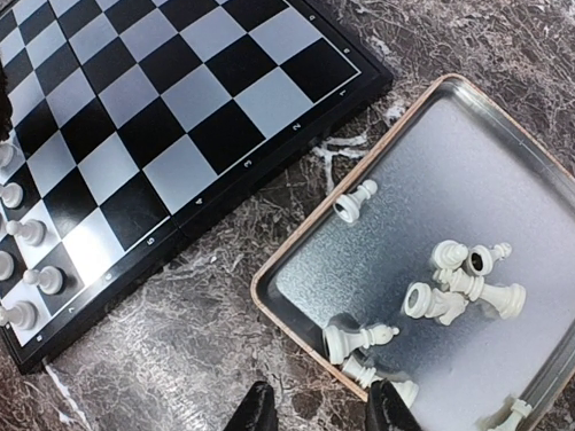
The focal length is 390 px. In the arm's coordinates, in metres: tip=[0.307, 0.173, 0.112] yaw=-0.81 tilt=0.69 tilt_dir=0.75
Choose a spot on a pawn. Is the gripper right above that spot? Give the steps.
Pawn: pixel (10, 193)
Where the gripper would land: (320, 352)
Gap right in the image ≈ -0.188 m
Gap up in the image ≈ 0.077 m
Image right, in the arm's axes = (cos(yaw), sin(yaw)) = (cos(-0.81), sin(-0.81)) = (0.689, -0.724)
Image up, in the arm's axes = (-sin(yaw), cos(yaw)) = (0.724, 0.689)
Move = gap right × image right + gap up × image up = -0.188 × (0.689, -0.724) + 0.077 × (0.724, 0.689) = (-0.074, 0.189) m
New position = tip + move = (0.307, 0.173) + (-0.074, 0.189) = (0.233, 0.362) m
Length of the move = √((-0.074)² + 0.189²) = 0.203 m
Lined up (within 0.02 m)? 0.203 ≥ 0.02, so no
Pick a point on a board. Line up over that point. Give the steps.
Board: pixel (173, 71)
Where the gripper would land: (320, 352)
Gap right in the image ≈ -0.085 m
Gap up in the image ≈ 0.151 m
Image right, in the arm's axes = (cos(yaw), sin(yaw)) = (cos(-0.81), sin(-0.81)) = (0.689, -0.724)
Image up, in the arm's axes = (-sin(yaw), cos(yaw)) = (0.724, 0.689)
Move = gap right × image right + gap up × image up = -0.085 × (0.689, -0.724) + 0.151 × (0.724, 0.689) = (0.051, 0.166) m
New position = tip + move = (0.307, 0.173) + (0.051, 0.166) = (0.358, 0.339) m
Length of the move = √(0.051² + 0.166²) = 0.174 m
Lined up already (within 0.02 m)? 0.174 ≥ 0.02, so no
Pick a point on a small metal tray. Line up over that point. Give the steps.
Small metal tray: pixel (461, 175)
Where the gripper would land: (320, 352)
Gap right in the image ≈ 0.080 m
Gap up in the image ≈ 0.091 m
Image right, in the arm's axes = (cos(yaw), sin(yaw)) = (cos(-0.81), sin(-0.81)) = (0.689, -0.724)
Image up, in the arm's axes = (-sin(yaw), cos(yaw)) = (0.724, 0.689)
Move = gap right × image right + gap up × image up = 0.080 × (0.689, -0.724) + 0.091 × (0.724, 0.689) = (0.121, 0.005) m
New position = tip + move = (0.307, 0.173) + (0.121, 0.005) = (0.428, 0.178) m
Length of the move = √(0.121² + 0.005²) = 0.121 m
Lined up already (within 0.02 m)? 0.121 ≥ 0.02, so no
